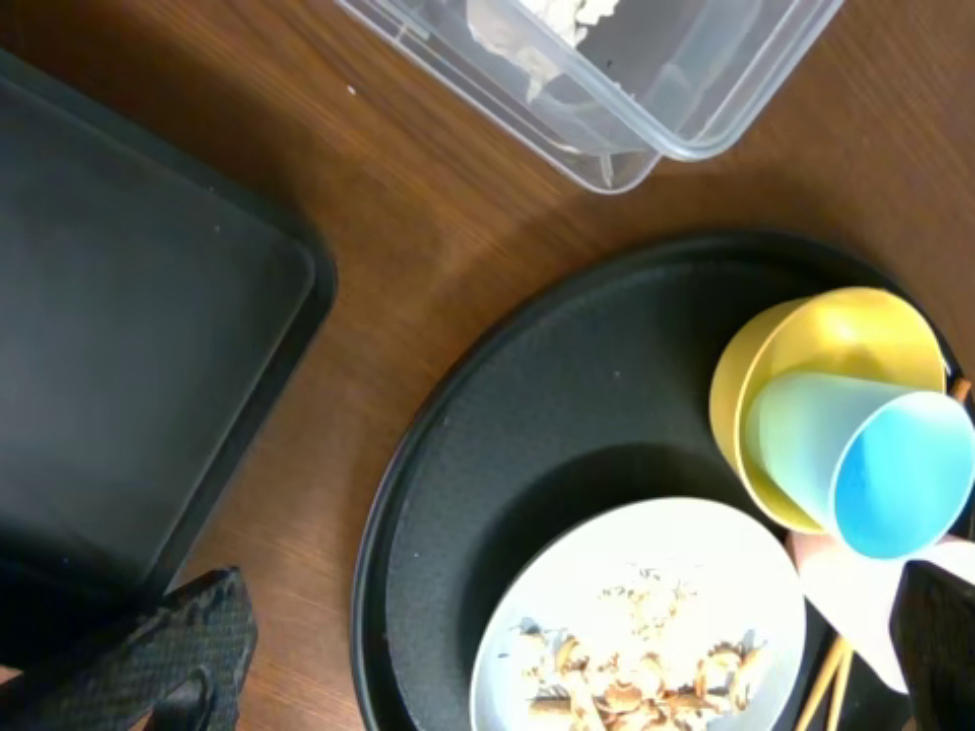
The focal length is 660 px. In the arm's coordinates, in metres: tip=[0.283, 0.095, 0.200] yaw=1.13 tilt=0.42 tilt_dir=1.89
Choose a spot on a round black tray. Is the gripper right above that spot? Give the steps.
Round black tray: pixel (557, 435)
Spot straight below the gripper: (429, 366)
Offset right in the picture ~ 0.059 m
Offset up in the picture ~ -0.036 m
Picture right, in the arm's axes = (cos(yaw), sin(yaw)) = (cos(1.13), sin(1.13)) = (0.427, 0.904)
Picture up, in the arm's axes = (-sin(yaw), cos(yaw)) = (-0.904, 0.427)
Move = offset right * picture right + offset up * picture up = 0.059 * (0.427, 0.904) + (-0.036) * (-0.904, 0.427) = (0.058, 0.038) m
New position = tip + move = (0.283, 0.095) + (0.058, 0.038) = (0.341, 0.133) m
Length of the move = sqrt(0.058**2 + 0.038**2) = 0.069 m
Lined up (within 0.02 m)? 0.069 >= 0.02, so no
